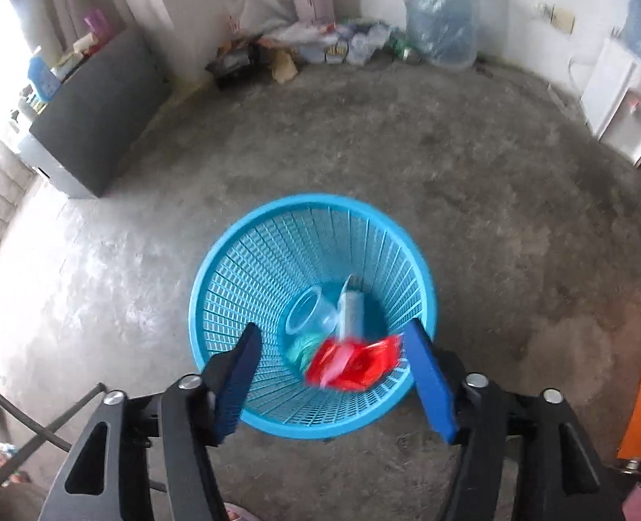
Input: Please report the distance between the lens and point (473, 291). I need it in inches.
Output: 16.8 inches
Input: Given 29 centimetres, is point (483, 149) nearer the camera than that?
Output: no
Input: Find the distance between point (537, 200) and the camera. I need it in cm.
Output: 47.1 centimetres
